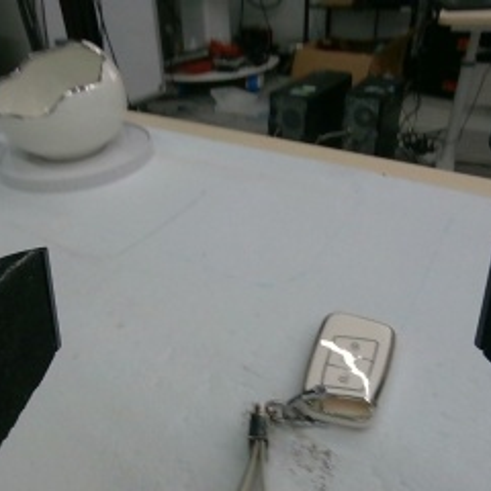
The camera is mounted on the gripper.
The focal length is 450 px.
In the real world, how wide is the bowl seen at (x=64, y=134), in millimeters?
122 mm
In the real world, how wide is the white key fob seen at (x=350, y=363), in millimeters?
35 mm
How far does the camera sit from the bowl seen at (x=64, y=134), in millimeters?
429 mm
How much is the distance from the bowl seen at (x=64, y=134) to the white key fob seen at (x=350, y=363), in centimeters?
34.1 cm
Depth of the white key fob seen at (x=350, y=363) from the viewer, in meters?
0.223 m
